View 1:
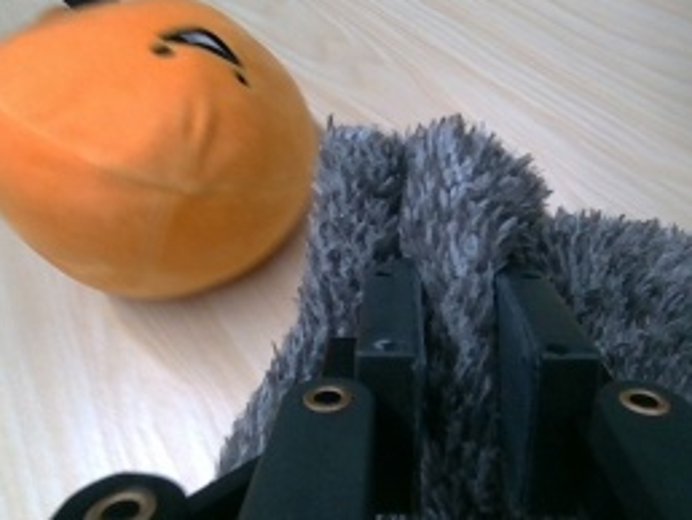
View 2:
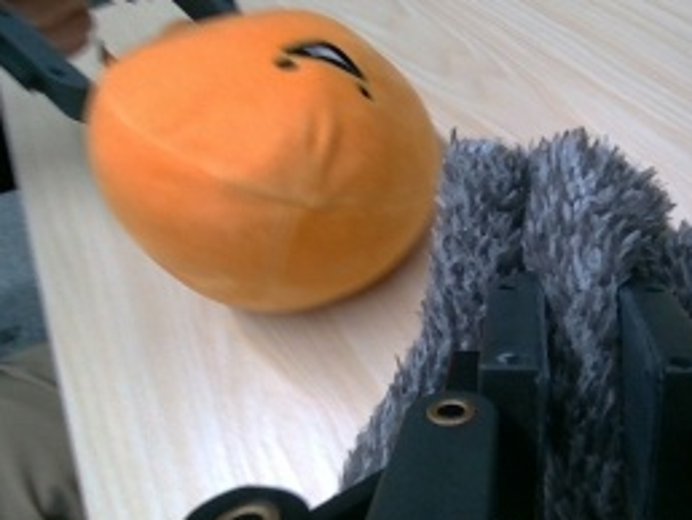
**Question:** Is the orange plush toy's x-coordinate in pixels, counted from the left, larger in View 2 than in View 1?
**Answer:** Yes.

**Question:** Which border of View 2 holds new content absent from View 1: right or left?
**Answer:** Left.

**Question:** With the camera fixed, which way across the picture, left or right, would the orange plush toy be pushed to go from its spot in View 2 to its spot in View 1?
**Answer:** Left.

